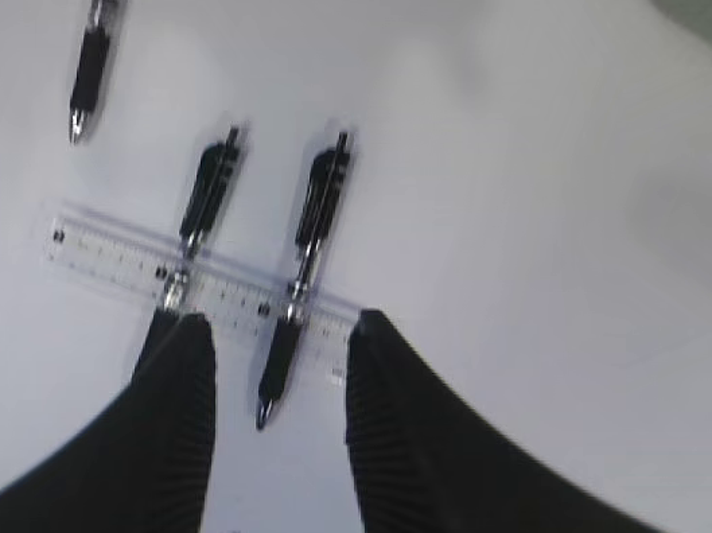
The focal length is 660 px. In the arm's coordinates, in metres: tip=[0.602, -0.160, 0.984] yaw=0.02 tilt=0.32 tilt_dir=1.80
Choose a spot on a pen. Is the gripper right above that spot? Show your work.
Pen: pixel (302, 279)
Spot straight below the gripper: (297, 199)
Error right in the picture ≈ 0.002 m
Error up in the picture ≈ -0.036 m
Picture right, in the arm's axes = (cos(yaw), sin(yaw)) = (cos(0.02), sin(0.02)) = (1.000, 0.020)
Picture up, in the arm's axes = (-sin(yaw), cos(yaw)) = (-0.020, 1.000)
Move = error right * picture right + error up * picture up = 0.002 * (1.000, 0.020) + (-0.036) * (-0.020, 1.000) = (0.003, -0.036) m
Target = tip + move = (0.602, -0.160) + (0.003, -0.036) = (0.605, -0.196) m
Distance to move = sqrt(0.003^2 + (-0.036)^2) = 0.036 m
Lined up (within 0.02 m)? 0.036 >= 0.02, so no
